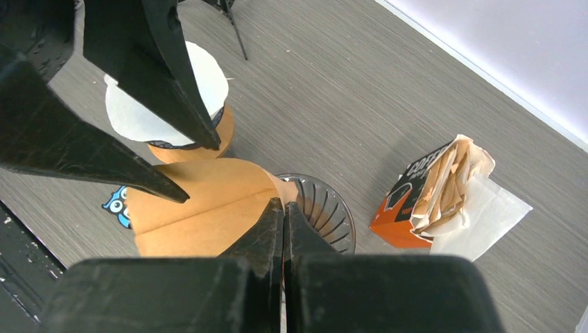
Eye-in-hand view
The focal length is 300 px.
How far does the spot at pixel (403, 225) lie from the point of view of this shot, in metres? Maybe 0.362 metres.
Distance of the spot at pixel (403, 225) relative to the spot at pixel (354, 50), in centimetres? roughly 35.1 centimetres
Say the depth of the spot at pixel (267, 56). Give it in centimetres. About 54.2 centimetres.
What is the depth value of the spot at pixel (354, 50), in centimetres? The depth is 55.8 centimetres.
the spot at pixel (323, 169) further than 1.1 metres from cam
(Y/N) N
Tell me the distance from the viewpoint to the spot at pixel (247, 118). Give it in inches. The spot at pixel (247, 118) sits about 19.9 inches away.
